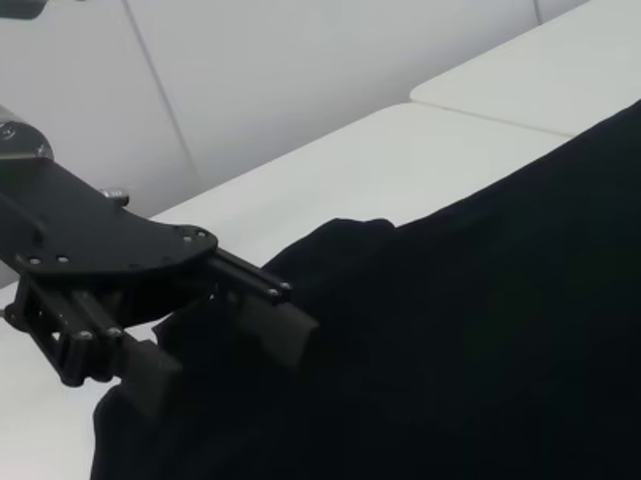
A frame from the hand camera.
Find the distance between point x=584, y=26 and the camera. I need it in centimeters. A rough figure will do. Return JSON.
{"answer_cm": 95}
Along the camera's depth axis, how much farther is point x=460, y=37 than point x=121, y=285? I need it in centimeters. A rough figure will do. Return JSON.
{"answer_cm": 57}
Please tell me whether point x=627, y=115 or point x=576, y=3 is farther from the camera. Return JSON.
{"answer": "point x=576, y=3"}
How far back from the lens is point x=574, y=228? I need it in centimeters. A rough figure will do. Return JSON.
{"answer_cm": 57}
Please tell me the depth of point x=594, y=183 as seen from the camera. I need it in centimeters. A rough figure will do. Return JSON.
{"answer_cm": 62}
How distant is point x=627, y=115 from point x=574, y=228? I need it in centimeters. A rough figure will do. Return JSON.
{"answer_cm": 17}
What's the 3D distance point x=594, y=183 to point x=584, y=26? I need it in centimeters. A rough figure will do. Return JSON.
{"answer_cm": 39}
